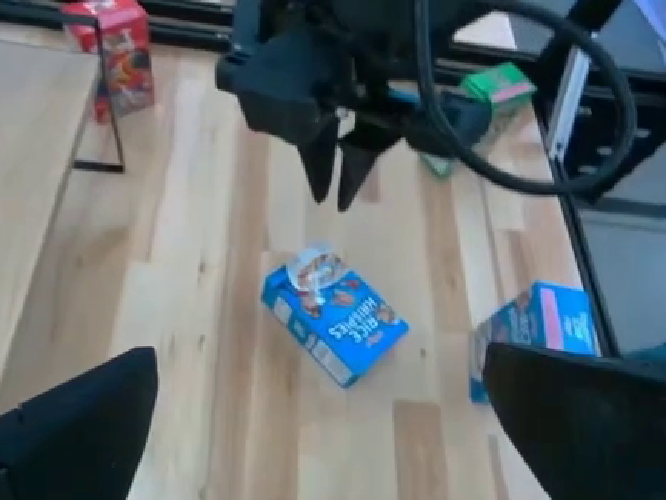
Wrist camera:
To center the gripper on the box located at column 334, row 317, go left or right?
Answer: right
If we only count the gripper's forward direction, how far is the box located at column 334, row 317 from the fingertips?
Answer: 0.32 meters
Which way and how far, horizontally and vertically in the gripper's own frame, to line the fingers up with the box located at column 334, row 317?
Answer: right 0.04 meters; down 0.13 meters
